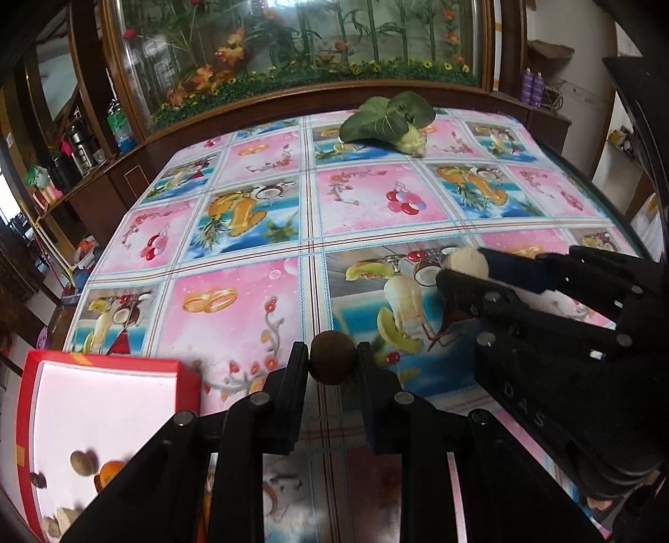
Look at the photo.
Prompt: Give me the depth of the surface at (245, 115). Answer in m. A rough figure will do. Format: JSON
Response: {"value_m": 0.92}

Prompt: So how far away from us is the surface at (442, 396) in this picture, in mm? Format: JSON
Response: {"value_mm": 133}

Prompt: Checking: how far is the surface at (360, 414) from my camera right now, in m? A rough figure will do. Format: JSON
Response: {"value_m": 0.13}

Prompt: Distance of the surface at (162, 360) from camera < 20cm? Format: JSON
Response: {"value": true}

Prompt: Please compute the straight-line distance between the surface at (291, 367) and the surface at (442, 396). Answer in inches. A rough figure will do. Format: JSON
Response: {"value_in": 4}

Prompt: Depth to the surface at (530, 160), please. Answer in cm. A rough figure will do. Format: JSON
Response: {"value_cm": 32}

